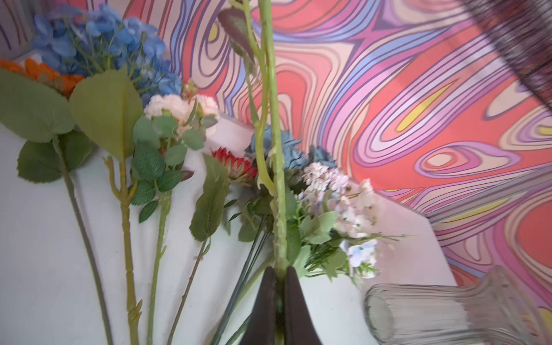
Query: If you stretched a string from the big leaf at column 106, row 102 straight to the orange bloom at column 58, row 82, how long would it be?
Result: Around 5.3 centimetres.
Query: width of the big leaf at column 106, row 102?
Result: Around 8.9 centimetres.
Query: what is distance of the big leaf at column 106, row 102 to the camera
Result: Around 25.0 centimetres.
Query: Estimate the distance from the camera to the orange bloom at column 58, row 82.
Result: Around 23.7 centimetres.
